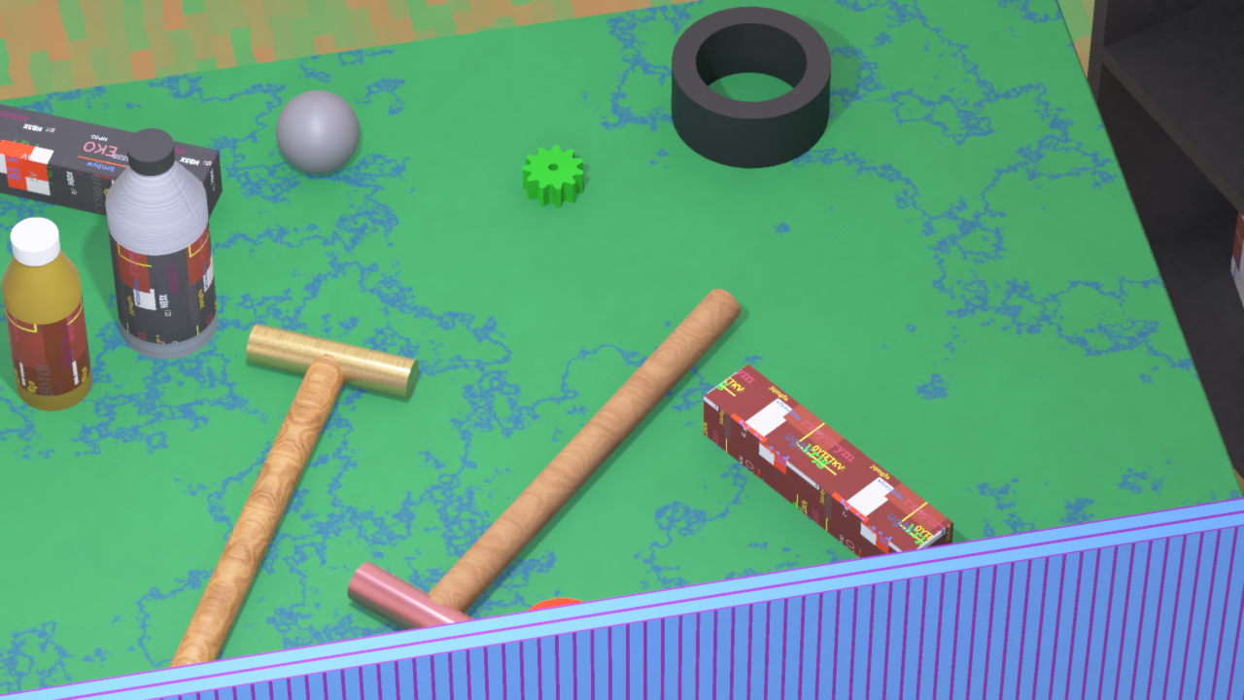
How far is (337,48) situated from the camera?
4.579 m

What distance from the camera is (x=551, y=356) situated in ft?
10.574

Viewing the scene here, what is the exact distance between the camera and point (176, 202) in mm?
3133

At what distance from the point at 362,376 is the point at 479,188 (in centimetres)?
20.2

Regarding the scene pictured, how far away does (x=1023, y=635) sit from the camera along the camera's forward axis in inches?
107.88

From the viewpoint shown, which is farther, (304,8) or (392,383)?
(304,8)

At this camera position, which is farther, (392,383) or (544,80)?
(544,80)

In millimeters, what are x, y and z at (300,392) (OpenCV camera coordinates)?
(-208, 27, 3171)

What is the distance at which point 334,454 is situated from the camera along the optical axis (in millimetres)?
3166

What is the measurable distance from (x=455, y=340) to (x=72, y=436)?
260 mm

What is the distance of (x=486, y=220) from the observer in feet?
10.845

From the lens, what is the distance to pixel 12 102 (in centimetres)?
338.1

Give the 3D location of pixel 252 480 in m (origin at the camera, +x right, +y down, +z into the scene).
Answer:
(-0.238, 0.084, 3.152)

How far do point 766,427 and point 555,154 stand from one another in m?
0.298

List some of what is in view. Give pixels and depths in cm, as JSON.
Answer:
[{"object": "gear", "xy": [553, 176], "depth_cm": 330.7}, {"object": "ball", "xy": [318, 132], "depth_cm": 329.3}]

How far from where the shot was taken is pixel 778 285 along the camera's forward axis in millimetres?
3265

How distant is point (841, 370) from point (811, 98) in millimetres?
210
